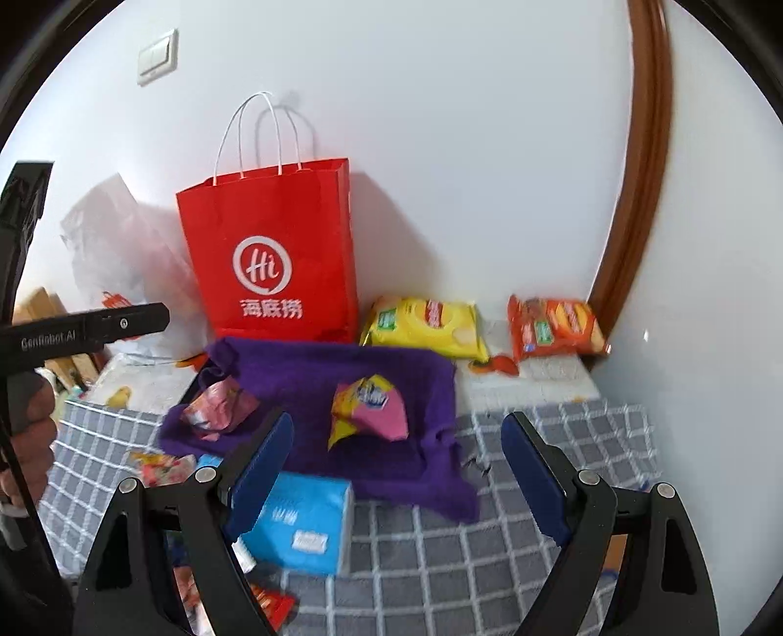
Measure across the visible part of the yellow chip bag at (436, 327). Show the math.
True size ≈ 18.1 cm
Edge pixels: (367, 316), (481, 335)
Size in pixels = sqrt((481 - 367)^2 + (335 - 316)^2) = 116 px
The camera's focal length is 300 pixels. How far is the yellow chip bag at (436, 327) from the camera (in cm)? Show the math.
Depth = focal length * true size / size in pixels = 300 * 18.1 / 116 = 46.8 cm
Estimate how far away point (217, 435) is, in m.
0.312
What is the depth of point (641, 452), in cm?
30.0
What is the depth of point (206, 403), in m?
0.292
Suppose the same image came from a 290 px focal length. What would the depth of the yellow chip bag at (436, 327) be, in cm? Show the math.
Depth = focal length * true size / size in pixels = 290 * 18.1 / 116 = 45.2 cm
